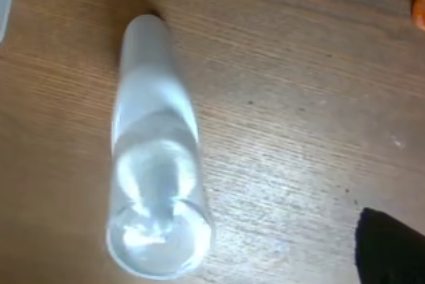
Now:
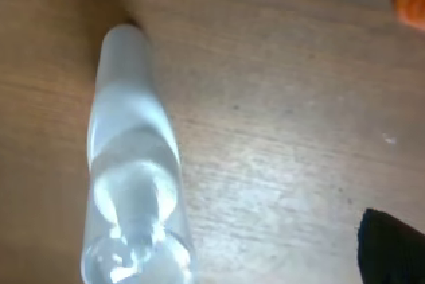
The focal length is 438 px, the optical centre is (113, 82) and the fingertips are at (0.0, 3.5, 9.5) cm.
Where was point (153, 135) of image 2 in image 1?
[176, 118]
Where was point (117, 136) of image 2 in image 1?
[142, 116]
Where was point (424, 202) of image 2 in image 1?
out of view
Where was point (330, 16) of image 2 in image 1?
[348, 18]
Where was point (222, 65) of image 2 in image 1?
[240, 60]
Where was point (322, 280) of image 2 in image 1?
[322, 278]
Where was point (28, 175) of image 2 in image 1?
[43, 156]
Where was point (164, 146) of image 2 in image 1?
[186, 129]
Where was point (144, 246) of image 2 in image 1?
[166, 219]
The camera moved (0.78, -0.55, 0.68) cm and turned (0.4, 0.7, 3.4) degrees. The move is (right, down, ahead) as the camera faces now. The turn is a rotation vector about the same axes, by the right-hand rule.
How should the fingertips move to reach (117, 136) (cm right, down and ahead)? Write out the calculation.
Same point in image 1: (142, 116)
Lens distortion: small
With the camera's turn undone = (142, 116) rotated by (-0.4, -0.7, -3.4) degrees = (139, 117)
Parallax in x = 139 - 117 = 22 px
Pixels from centre = 139 - 113 = 26 px
Depth = (focal length * move right - pixels from centre * move ahead) / parallax = (438 * 0.78 - 26 * 0.68) / 22 = (341.64 - 17.68) / 22 = 323.96 / 22 = 14.7 cm
Right of the camera = (x - centre x) * depth / focal length = (117 - 113) * 14.7 / 438 = 0.1 cm
Down from the camera = (y - centre y) * depth / focal length = (136 - 82) * 14.7 / 438 = 1.8 cm
From the fingertips = (right, down, depth) - fingertips = (0.1, 1.8, 14.7) - (0.0, 3.5, 9.5) = (0.1, -1.7, 5.2) cm
Between the fingers? no
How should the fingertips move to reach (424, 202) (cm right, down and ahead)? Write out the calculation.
Same point in image 1: out of view, so can't triangulate
Estimated depth ~ 27.4 cm
Right of the camera ~ 19.7 cm
Down from the camera ~ 7.6 cm
From the fingertips = (right, down, depth) - fingertips = (19.7, 7.6, 27.4) - (0.0, 3.5, 9.5) = (19.7, 4.1, 17.9) cm
Between the fingers? no
